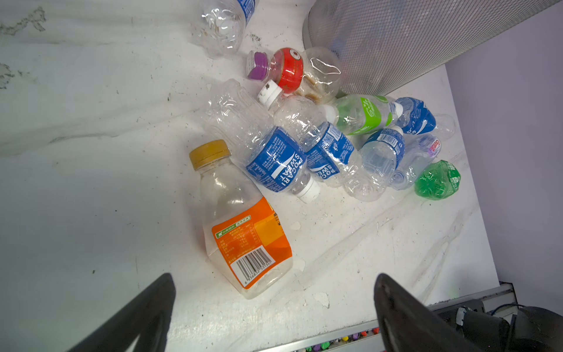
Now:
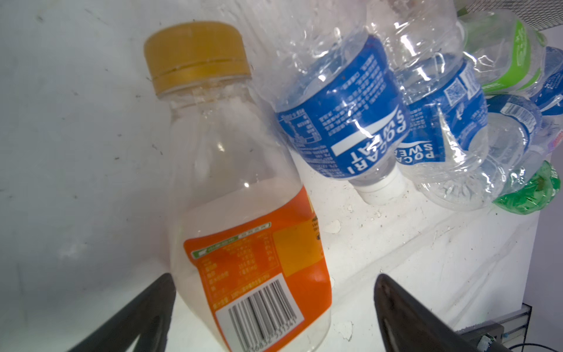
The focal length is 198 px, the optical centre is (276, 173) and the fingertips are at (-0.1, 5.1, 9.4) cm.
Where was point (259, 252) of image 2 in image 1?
[248, 235]
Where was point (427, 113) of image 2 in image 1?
[319, 151]
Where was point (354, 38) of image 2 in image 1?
[268, 132]
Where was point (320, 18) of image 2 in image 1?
[252, 130]
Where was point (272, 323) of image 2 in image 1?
[259, 265]
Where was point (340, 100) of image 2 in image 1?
[268, 155]
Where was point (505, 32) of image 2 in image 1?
[353, 105]
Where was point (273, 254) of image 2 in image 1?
[256, 236]
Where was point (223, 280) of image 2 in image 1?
[232, 250]
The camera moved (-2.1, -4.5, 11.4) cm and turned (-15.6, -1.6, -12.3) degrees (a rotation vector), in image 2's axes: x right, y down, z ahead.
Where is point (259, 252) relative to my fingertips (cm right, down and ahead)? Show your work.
Same point in image 1: (248, 235)
Lens distortion: small
Corrected for the turn = (248, 235) rotated by (15.6, 1.6, 12.3) degrees = (248, 173)
Disparity in y = 173 - 252 = -79 px
Pixels from centre = 173 - 173 = 0 px
Depth = (focal length × move down - pixels from centre × move ahead) / disparity = (198 × (-4.5) - 0 × 11.4) / (-79) = (-891 - 0) / (-79) = -891 / (-79) = 11.3 cm
Right of the camera ≈ -1.0 cm
Down from the camera ≈ 4.2 cm
From the fingertips = (right, down, depth) - fingertips = (-1.0, 4.2, 11.3) - (-0.1, 5.1, 9.4) = (-0.9, -0.9, 1.9) cm
Between the fingers? no
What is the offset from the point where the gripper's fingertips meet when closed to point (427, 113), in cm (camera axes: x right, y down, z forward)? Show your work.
Same point in image 1: (319, 151)
Lens distortion: small
Corrected for the turn = (319, 151) rotated by (15.6, 1.6, 12.3) degrees = (338, 105)
Disparity in x = 338 - 427 = -89 px
Pixels from centre = 338 - 276 = 62 px
Depth = (focal length × move right - pixels from centre × move ahead) / disparity = (198 × (-2.1) - 62 × 11.4) / (-89) = (-415.8 - 706.8) / (-89) = -1122.6 / (-89) = 12.6 cm
Right of the camera ≈ 9.7 cm
Down from the camera ≈ -3.6 cm
From the fingertips = (right, down, depth) - fingertips = (9.7, -3.6, 12.6) - (-0.1, 5.1, 9.4) = (9.8, -8.7, 3.2) cm
Between the fingers? no
